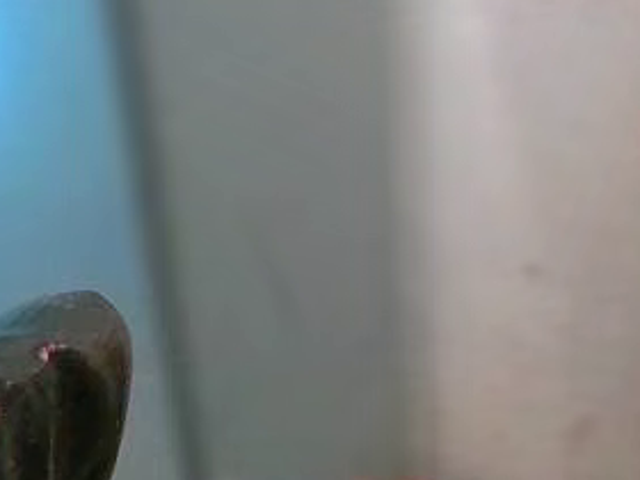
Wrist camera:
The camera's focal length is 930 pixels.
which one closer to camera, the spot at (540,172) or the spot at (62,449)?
The spot at (62,449).

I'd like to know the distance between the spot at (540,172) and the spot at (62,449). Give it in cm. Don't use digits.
Eighty-six centimetres.

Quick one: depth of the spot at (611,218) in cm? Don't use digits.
Eighty-nine centimetres.

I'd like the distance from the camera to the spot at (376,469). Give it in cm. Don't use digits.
Ninety-three centimetres.

